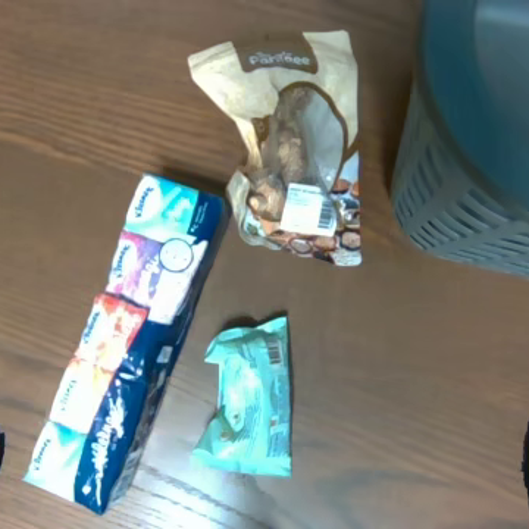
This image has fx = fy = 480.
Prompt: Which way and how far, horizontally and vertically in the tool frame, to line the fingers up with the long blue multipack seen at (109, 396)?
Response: 8.9 cm to the left, then 18.1 cm down

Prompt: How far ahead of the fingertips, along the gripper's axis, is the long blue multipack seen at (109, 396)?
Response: Approx. 21.5 cm

